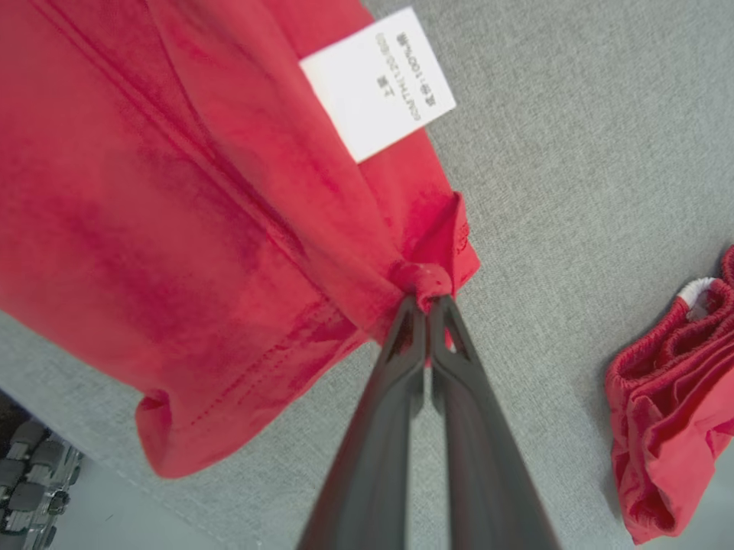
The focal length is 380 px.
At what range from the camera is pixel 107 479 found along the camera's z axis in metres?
0.16

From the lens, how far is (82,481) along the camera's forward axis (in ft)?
0.53

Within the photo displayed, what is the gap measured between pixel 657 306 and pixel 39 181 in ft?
0.89

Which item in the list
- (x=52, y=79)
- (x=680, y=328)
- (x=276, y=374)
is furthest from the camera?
(x=680, y=328)

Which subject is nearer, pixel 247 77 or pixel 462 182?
pixel 247 77

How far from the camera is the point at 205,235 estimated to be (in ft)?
0.39

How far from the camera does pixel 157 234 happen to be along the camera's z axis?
4.59 inches

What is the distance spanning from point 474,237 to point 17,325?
0.526 ft

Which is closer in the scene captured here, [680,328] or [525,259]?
[525,259]

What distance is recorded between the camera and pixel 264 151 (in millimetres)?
109

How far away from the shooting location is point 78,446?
0.495 ft

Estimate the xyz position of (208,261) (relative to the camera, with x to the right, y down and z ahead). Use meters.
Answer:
(-0.048, -0.004, 0.121)

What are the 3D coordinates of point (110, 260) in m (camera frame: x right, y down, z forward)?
(-0.073, -0.004, 0.116)

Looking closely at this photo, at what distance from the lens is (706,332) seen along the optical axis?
182 millimetres

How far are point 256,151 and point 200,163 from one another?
0.057 ft

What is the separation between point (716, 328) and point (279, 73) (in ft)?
0.79

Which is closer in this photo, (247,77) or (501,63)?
(247,77)

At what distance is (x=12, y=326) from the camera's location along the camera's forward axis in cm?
13.0

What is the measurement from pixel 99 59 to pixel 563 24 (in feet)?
0.51

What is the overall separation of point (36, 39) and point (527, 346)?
0.20 metres

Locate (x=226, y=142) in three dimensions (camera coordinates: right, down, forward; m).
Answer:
(-0.038, -0.036, 0.108)

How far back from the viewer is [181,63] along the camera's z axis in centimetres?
10.3

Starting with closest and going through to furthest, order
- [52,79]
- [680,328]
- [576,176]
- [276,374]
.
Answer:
[52,79] < [276,374] < [576,176] < [680,328]
